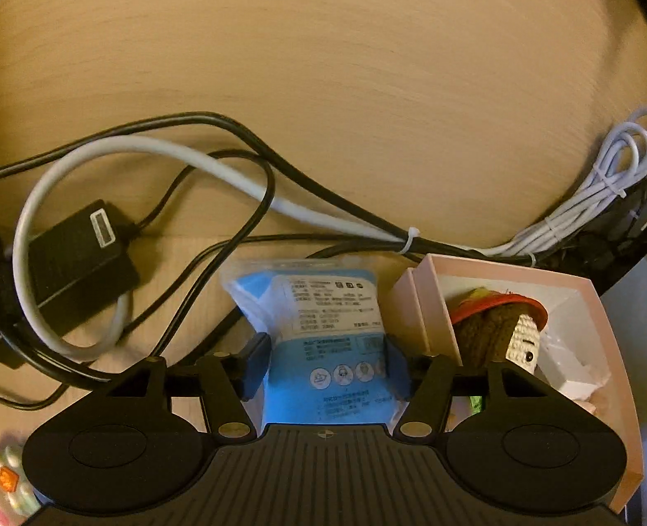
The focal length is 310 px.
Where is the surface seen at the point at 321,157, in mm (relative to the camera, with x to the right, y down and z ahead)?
(-1, -60, 171)

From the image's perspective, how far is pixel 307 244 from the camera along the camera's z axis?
211mm

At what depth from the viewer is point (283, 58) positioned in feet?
0.40

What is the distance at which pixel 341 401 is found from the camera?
120 mm

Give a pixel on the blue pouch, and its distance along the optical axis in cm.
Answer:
(324, 344), 12.8 cm

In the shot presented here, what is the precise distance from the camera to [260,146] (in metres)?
0.13

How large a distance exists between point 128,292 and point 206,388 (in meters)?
0.12

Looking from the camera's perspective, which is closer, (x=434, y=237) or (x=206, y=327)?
(x=206, y=327)

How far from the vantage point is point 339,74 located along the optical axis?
0.435ft

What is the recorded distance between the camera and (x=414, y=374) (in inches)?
3.82

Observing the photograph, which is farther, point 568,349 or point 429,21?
point 568,349

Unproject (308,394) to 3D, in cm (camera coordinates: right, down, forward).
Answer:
(-0.6, 5.3, 11.8)

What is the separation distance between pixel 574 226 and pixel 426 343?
216mm

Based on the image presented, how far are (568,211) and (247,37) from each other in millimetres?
289

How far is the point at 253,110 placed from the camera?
140 millimetres

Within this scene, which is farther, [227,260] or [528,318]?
[227,260]

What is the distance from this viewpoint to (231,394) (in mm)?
76

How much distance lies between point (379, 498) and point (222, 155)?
0.485 feet
